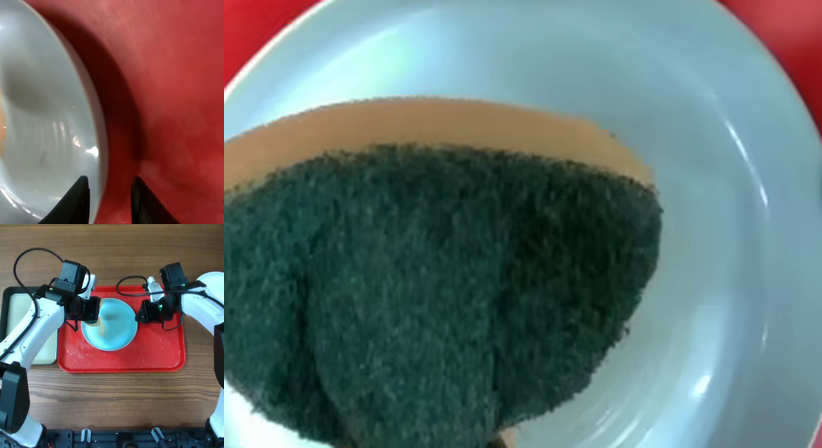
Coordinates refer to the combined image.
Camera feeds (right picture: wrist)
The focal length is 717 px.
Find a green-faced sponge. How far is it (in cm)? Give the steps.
Position in the image: (398, 308)
Edge pixels: (256, 408), (534, 112)
Apparent span = √((534 - 256)² + (408 - 112)²) = 406 px
Real span ≈ 4.6 cm
Depth = focal length × real span / apparent span = 717 × 4.6 / 406 = 8.1 cm
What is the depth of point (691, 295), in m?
0.204
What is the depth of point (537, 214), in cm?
7.5
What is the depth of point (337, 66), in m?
0.167
